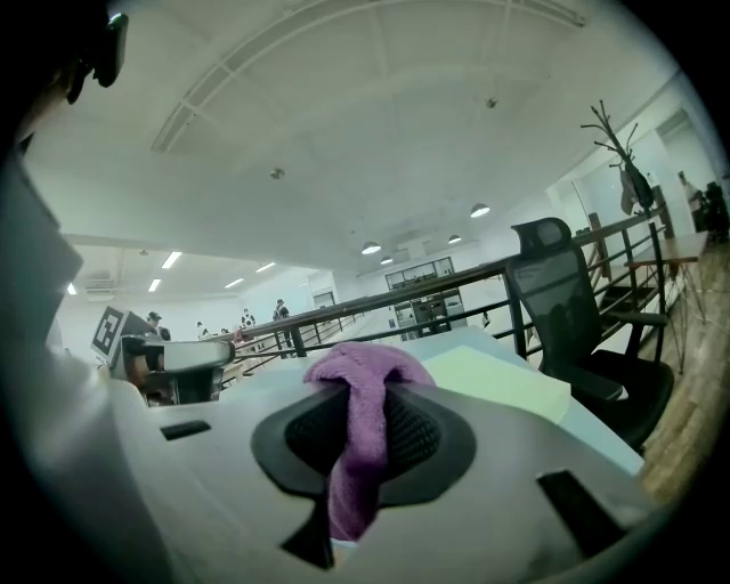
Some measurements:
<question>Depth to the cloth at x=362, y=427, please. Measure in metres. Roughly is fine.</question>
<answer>0.08 metres</answer>
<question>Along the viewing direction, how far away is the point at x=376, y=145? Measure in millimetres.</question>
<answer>2596 millimetres</answer>
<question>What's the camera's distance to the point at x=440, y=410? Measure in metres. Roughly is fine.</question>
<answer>0.06 metres</answer>
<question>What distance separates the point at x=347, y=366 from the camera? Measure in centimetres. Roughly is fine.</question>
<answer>9 centimetres</answer>
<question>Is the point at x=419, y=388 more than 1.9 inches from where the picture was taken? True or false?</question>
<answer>True</answer>
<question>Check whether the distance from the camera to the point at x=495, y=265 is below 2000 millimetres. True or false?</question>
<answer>True</answer>
